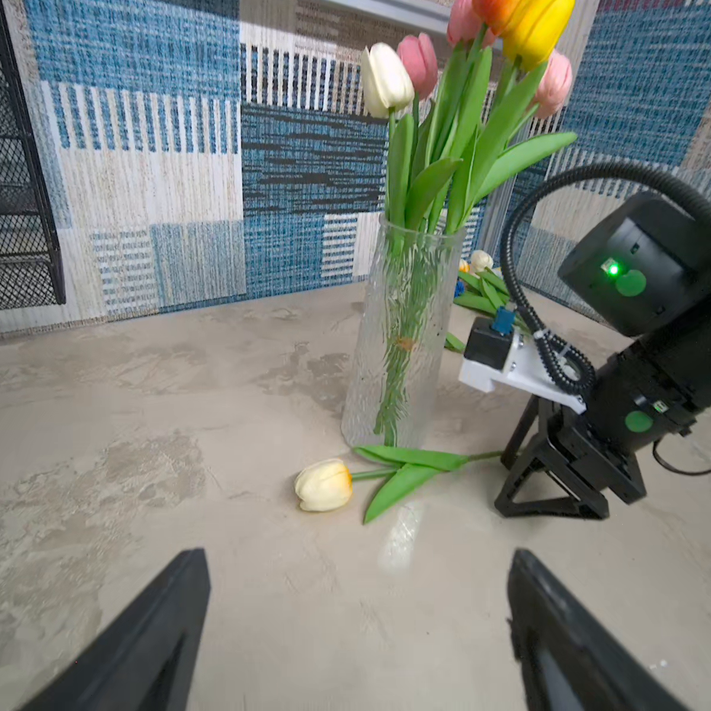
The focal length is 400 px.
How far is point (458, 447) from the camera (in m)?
0.401
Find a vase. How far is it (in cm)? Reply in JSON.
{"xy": [413, 275], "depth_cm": 29.2}
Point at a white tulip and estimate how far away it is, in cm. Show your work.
Position in the image: (386, 80)
Edges: (363, 90), (404, 68)
Apparent size = sqrt((404 - 363)^2 + (90 - 68)^2) = 47 px
Physical size: about 3.1 cm
Depth = focal length * physical size / apparent size = 400 * 3.1 / 47 = 26.4 cm
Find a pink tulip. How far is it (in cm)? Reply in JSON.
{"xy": [418, 50], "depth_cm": 28.8}
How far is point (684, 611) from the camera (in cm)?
28.9
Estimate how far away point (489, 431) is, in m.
0.427
